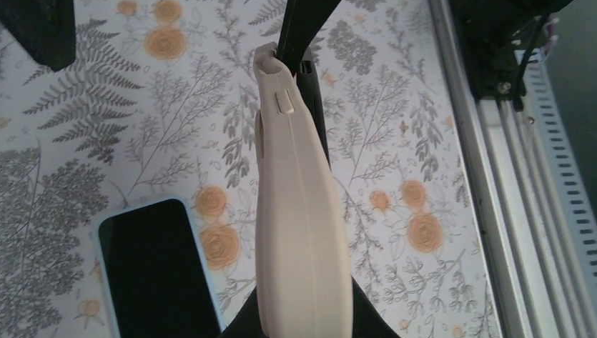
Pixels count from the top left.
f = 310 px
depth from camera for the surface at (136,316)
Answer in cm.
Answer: 23.7 cm
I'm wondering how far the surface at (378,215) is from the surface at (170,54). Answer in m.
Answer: 0.267 m
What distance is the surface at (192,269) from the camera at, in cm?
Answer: 25.4 cm
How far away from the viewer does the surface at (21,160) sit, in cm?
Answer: 26.4 cm
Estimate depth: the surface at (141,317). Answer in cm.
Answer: 23.8 cm
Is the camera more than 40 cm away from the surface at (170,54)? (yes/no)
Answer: no
